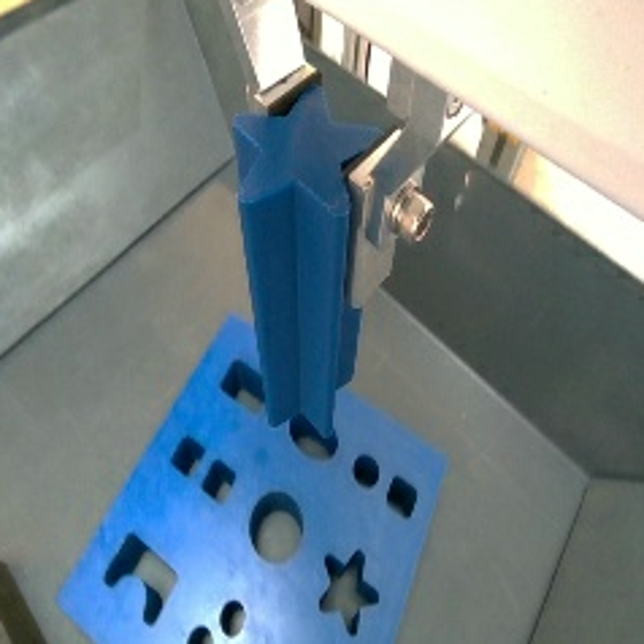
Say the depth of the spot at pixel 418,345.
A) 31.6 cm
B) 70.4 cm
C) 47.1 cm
C)
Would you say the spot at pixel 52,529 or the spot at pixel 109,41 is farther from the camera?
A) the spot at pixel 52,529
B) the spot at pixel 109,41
B)
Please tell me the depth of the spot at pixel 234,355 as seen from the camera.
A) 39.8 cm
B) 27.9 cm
A)
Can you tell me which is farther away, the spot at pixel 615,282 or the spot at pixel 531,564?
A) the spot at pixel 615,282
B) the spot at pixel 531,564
B)
